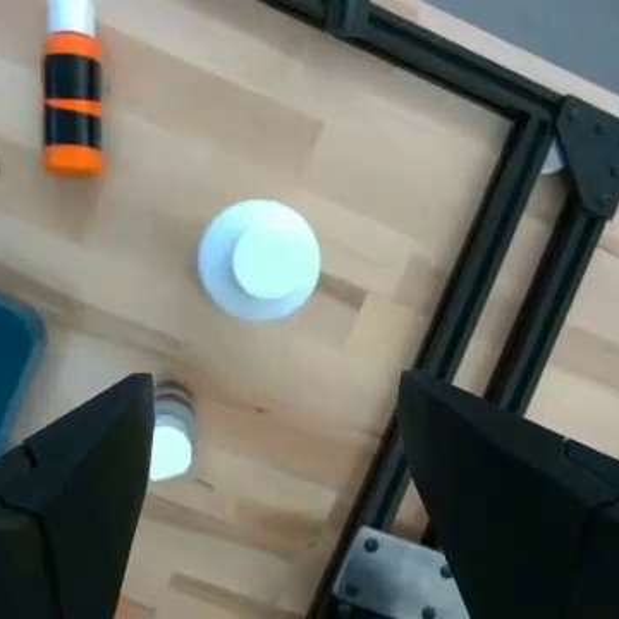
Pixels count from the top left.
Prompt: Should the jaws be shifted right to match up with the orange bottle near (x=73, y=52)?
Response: no

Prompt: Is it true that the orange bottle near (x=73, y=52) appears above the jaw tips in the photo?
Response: yes

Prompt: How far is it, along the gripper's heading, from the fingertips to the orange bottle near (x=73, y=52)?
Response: 24.5 centimetres

